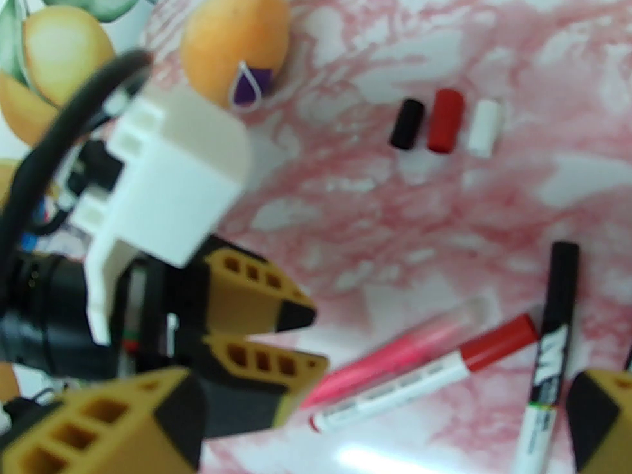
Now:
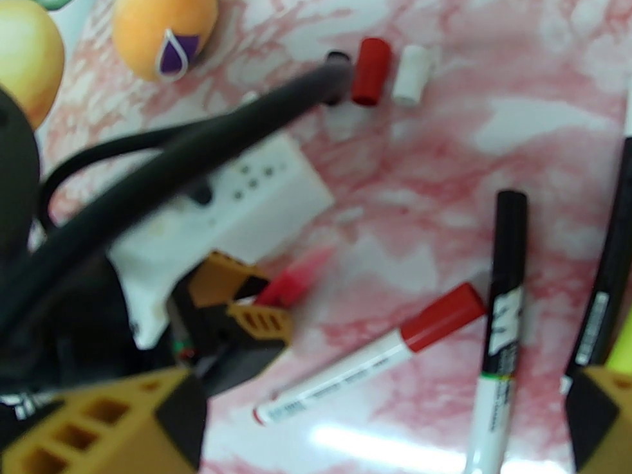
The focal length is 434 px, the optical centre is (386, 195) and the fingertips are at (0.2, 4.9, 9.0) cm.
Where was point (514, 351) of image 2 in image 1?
[556, 384]
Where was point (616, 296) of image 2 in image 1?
out of view
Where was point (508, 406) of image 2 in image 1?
[548, 432]
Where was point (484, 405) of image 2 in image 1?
[526, 430]
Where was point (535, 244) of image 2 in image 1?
[589, 290]
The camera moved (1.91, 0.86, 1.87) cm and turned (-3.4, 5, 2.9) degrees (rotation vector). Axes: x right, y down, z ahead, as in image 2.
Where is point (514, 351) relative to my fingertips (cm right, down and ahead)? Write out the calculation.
Same point in image 1: (556, 384)
Lens distortion: too large to triangulate
Depth by eye: about 16.4 cm
Right of the camera: about 5.3 cm
Down from the camera: about 6.5 cm
From the fingertips = (right, down, depth) - fingertips = (5.3, 6.5, 16.4) - (0.2, 4.9, 9.0) = (5.1, 1.6, 7.4) cm
Between the fingers? no
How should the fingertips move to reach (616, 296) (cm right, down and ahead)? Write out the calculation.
Same point in image 1: out of view, so can't triangulate
Depth by eye: about 15.1 cm
Right of the camera: about 9.2 cm
Down from the camera: about 4.1 cm
From the fingertips = (right, down, depth) - fingertips = (9.2, 4.1, 15.1) - (0.2, 4.9, 9.0) = (9.0, -0.8, 6.1) cm
Between the fingers? no
